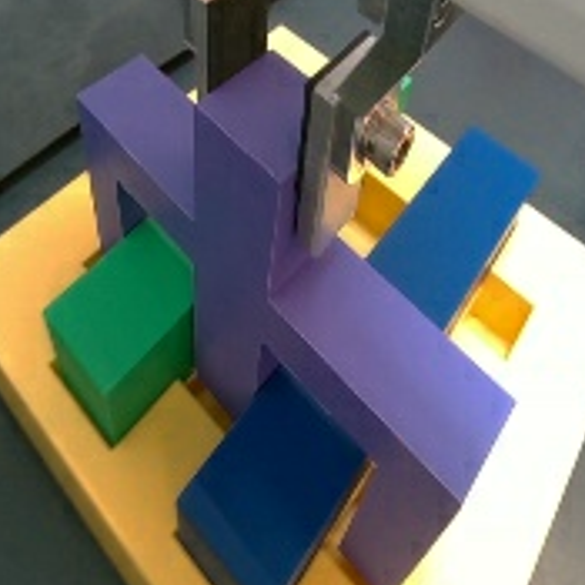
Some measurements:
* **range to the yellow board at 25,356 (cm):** 20
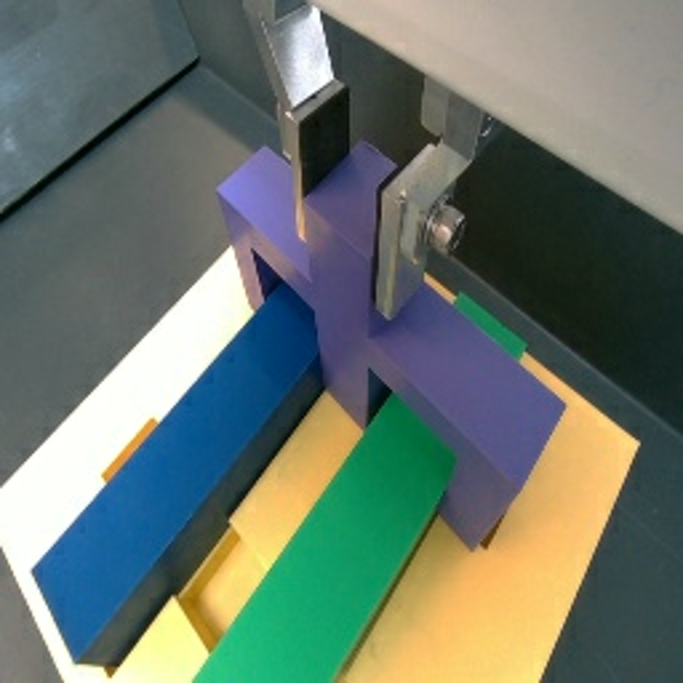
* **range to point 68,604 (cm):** 16
